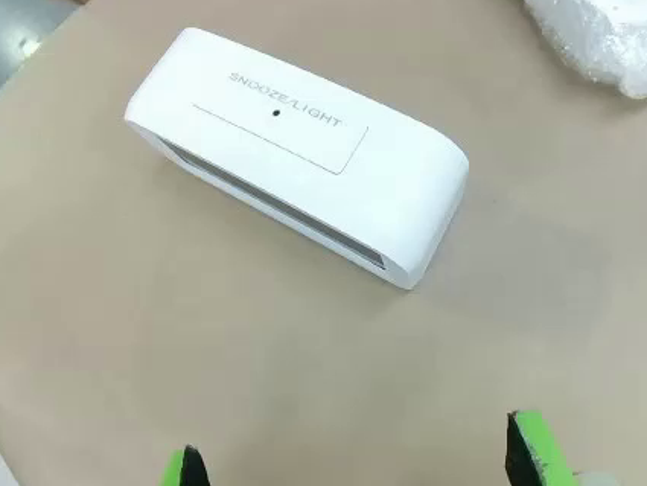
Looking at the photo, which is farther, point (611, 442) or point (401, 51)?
point (401, 51)

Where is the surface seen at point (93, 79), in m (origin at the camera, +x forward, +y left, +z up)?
(0.299, 0.136, 0.098)

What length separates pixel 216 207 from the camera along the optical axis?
269 millimetres

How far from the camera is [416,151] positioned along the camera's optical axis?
184mm

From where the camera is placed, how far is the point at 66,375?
0.883ft

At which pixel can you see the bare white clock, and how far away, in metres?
(300, 160), 0.191 metres

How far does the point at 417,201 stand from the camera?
183 mm

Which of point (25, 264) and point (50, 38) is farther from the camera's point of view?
point (50, 38)

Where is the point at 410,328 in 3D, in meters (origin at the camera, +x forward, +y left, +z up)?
(0.243, -0.039, -0.038)

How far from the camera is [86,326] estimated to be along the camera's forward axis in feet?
0.891

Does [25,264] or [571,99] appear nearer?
[571,99]

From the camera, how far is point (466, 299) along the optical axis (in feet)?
0.789

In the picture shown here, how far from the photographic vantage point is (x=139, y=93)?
8.30 inches

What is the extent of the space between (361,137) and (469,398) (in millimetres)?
125

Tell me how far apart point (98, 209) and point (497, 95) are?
215 millimetres

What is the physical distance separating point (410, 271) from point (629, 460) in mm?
142

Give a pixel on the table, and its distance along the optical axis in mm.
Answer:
(627, 349), 223 mm

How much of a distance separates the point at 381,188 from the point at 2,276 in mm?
237

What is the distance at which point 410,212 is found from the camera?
0.183m
